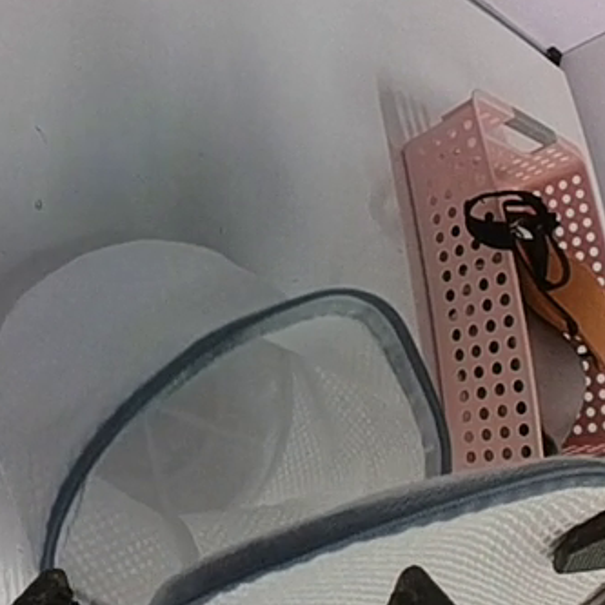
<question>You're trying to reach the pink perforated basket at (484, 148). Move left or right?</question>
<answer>Right</answer>
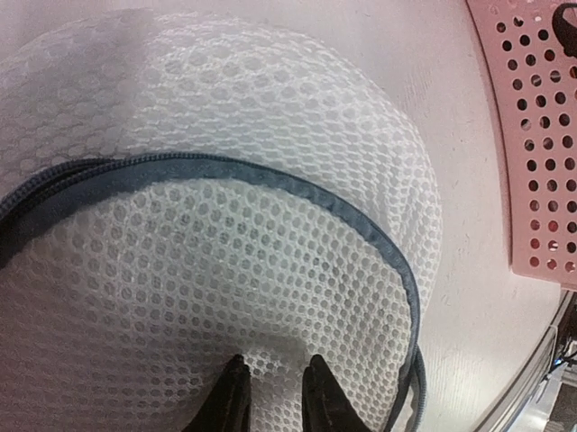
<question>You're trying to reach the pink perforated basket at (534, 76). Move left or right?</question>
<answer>Right</answer>
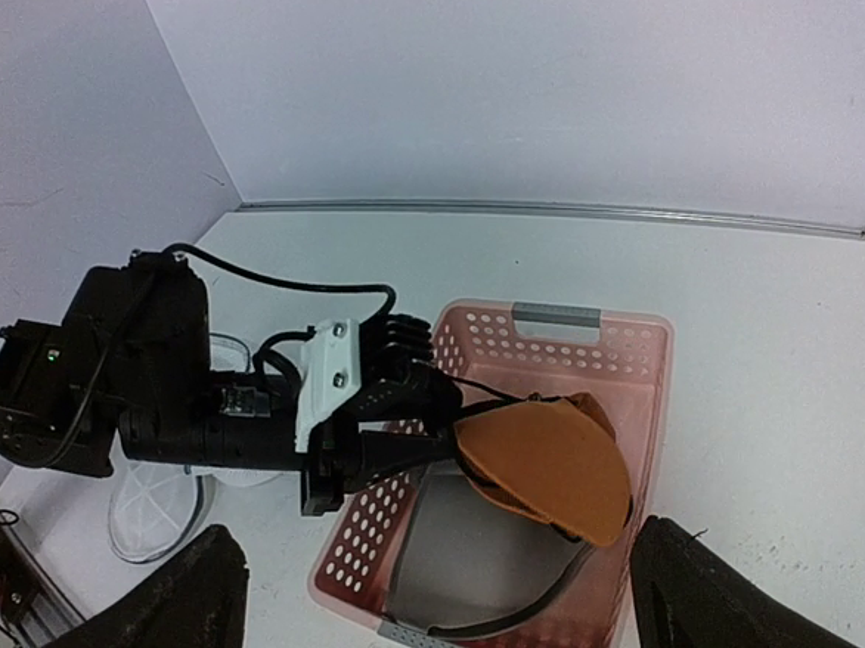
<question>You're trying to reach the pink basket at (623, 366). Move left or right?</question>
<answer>Right</answer>
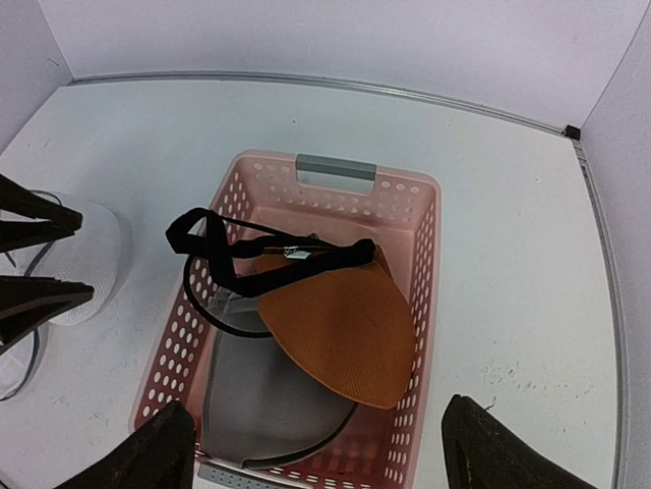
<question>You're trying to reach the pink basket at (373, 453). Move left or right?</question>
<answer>Right</answer>
